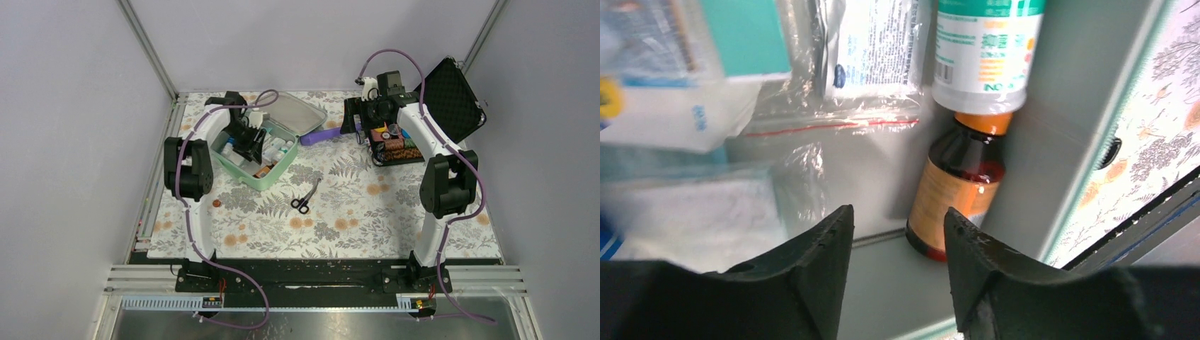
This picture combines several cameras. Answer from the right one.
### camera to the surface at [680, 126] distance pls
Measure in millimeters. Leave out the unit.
109

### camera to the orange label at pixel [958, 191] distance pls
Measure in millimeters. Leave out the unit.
163

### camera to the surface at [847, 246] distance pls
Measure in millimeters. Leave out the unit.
130

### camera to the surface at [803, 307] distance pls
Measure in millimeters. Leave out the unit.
74

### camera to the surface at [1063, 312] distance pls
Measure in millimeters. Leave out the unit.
45

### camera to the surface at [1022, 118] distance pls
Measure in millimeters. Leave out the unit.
151

